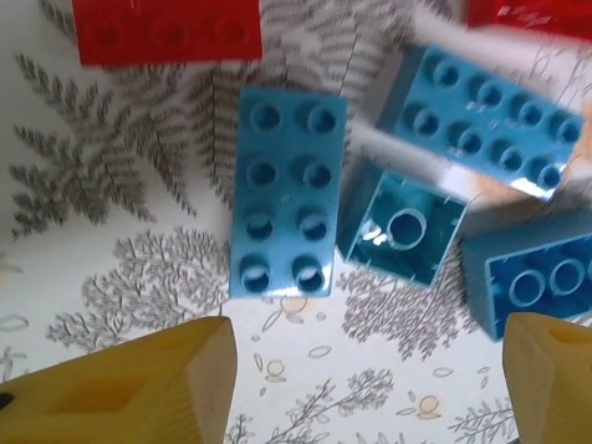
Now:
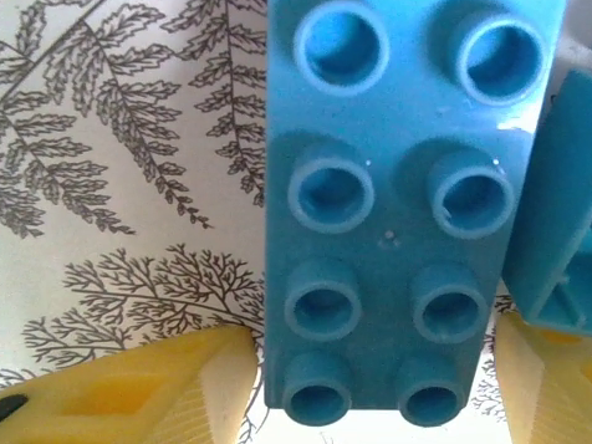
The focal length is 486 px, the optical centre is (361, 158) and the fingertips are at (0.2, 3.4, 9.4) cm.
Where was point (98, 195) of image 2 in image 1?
[141, 200]
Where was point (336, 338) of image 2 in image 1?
[266, 242]
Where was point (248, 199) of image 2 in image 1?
[218, 200]
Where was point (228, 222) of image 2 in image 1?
[207, 213]
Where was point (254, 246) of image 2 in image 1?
[219, 226]
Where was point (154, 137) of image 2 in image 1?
[174, 168]
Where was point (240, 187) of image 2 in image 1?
[214, 193]
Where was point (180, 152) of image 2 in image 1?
[186, 175]
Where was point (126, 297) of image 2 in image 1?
[146, 261]
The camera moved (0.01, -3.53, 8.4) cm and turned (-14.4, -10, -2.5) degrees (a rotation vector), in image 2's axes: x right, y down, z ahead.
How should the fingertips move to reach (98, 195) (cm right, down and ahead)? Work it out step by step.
Match in image 1: (141, 200)
Lens distortion: small
Without the rotation = (141, 200) rotated by (14.4, 10, 2.5) degrees = (236, 70)
Disparity in x = 236 - 98 = 138 px
Pixels from centre = 236 - 361 = -125 px
Depth = (focal length × move right - pixels from centre × move ahead) / disparity = (486 × 0.01 - (-125) × 8.4) / 138 = (4.86 - (-1050)) / 138 = 1054.86 / 138 = 7.6 cm
Right of the camera = (x - centre x) × depth / focal length = (98 - 361) × 7.6 / 486 = -4.1 cm
Down from the camera = (y - centre y) × depth / focal length = (195 - 158) × 7.6 / 486 = 0.6 cm
Offset = (right, down, depth) - fingertips = (-4.1, 0.6, 7.6) - (0.2, 3.4, 9.4) = (-4.3, -2.8, -1.8) cm
Would the fingertips close on that exact spot? no
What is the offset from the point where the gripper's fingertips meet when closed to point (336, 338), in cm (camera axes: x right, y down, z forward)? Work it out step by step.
Match in image 1: (266, 242)
Lens distortion: small
Without the rotation = (266, 242) rotated by (14.4, 10, 2.5) degrees = (352, 116)
Disparity in y = 116 - 338 = -222 px
Pixels from centre = 116 - 158 = -42 px
Depth = (focal length × move down - pixels from centre × move ahead) / disparity = (486 × (-3.53) - (-42) × 8.4) / (-222) = (-1715.58 - (-352.8)) / (-222) = -1362.78 / (-222) = 6.1 cm
Right of the camera = (x - centre x) × depth / focal length = (336 - 361) × 6.1 / 486 = -0.3 cm
Down from the camera = (y - centre y) × depth / focal length = (338 - 158) × 6.1 / 486 = 2.3 cm
Offset = (right, down, depth) - fingertips = (-0.3, 2.3, 6.1) - (0.2, 3.4, 9.4) = (-0.5, -1.1, -3.3) cm
Would the fingertips close on that exact spot? no
